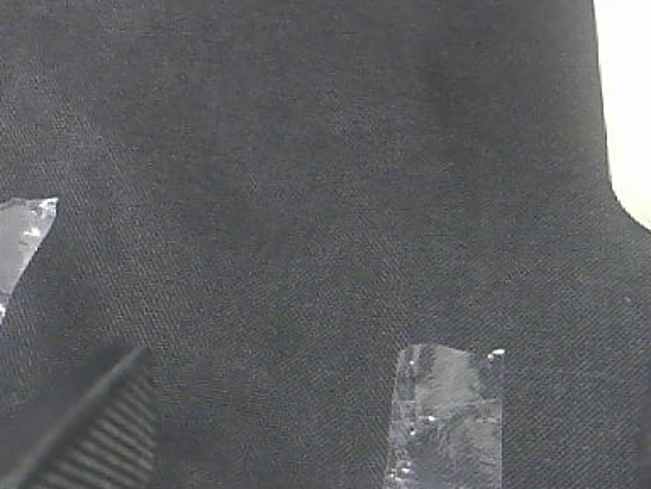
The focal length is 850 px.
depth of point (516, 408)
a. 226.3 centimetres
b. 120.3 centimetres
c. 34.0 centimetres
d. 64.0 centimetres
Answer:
c. 34.0 centimetres
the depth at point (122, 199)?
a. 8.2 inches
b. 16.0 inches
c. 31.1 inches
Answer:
b. 16.0 inches
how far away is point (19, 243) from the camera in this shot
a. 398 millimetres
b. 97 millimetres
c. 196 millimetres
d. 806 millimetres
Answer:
a. 398 millimetres
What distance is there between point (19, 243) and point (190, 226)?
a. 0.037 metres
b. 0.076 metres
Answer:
b. 0.076 metres
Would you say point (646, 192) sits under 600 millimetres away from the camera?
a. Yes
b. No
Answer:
a. Yes
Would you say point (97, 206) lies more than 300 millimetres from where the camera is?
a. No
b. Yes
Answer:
b. Yes
